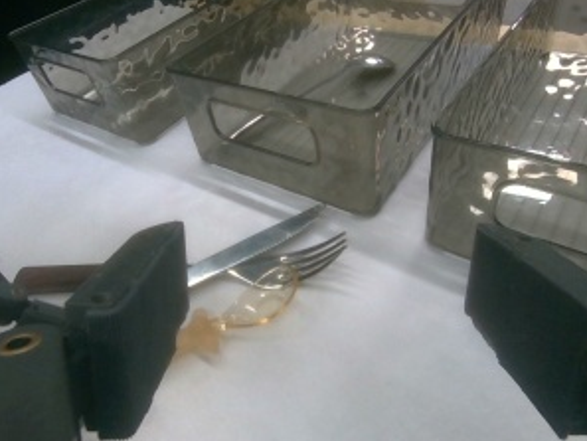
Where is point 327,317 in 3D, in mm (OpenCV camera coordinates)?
(17, 50, 222)

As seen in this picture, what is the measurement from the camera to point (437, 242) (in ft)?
0.785

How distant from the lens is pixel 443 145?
19.5cm

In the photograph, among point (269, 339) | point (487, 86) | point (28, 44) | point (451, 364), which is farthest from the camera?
point (28, 44)

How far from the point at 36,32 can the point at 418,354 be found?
42.4 cm

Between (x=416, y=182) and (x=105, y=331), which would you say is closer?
(x=105, y=331)

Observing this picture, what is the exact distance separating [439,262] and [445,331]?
0.141 feet

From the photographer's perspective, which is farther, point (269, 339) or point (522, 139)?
point (522, 139)

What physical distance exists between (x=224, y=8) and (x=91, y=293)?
36.7 centimetres

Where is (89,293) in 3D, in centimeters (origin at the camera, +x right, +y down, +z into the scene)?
(-3.4, 1.2, 7.1)

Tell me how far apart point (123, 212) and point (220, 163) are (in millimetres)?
78

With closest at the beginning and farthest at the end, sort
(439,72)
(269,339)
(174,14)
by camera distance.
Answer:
(269,339) < (439,72) < (174,14)

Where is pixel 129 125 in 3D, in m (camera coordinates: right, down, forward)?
(-0.134, -0.078, 0.349)

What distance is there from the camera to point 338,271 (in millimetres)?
242

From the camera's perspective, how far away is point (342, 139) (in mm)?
232

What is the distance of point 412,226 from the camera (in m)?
0.258

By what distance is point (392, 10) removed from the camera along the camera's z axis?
0.435m

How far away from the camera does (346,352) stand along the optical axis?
0.207 meters

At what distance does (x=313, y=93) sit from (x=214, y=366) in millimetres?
255

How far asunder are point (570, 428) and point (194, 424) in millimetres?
164

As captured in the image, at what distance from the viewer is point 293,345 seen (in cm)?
21.4

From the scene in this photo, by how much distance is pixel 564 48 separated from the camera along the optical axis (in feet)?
1.203

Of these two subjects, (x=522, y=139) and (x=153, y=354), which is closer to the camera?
(x=153, y=354)
